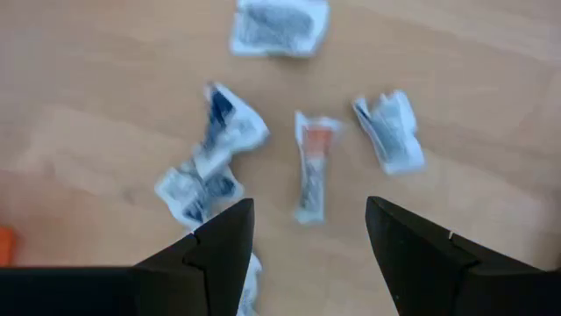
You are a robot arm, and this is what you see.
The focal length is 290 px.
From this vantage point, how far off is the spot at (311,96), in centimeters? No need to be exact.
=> 16 cm
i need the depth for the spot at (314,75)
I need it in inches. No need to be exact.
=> 6 in
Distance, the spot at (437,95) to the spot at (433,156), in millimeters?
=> 35 mm
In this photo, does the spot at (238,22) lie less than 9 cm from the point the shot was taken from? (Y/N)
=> N
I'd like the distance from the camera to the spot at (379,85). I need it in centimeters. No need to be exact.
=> 16 cm
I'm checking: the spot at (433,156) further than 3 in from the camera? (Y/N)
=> Y
